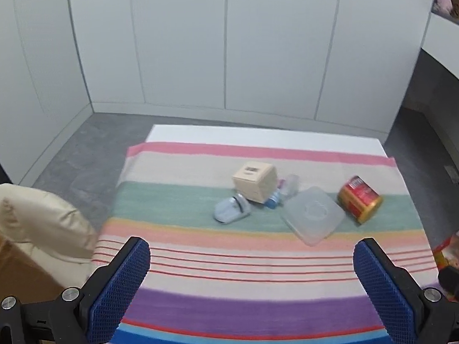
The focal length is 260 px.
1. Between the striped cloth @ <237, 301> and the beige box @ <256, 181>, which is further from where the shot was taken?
beige box
